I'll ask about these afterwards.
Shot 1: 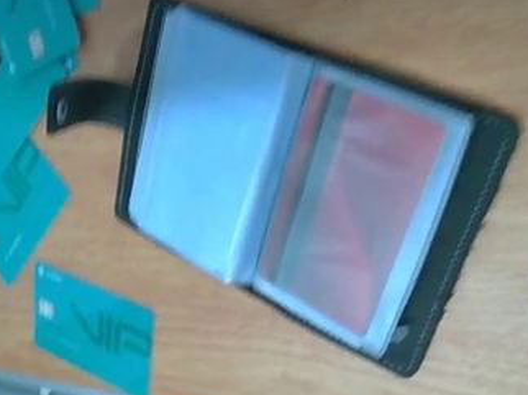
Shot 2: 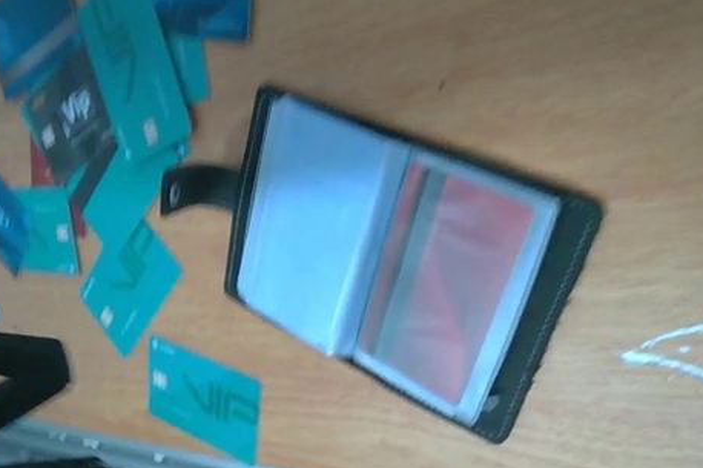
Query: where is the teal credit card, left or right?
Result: left
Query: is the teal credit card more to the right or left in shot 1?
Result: left
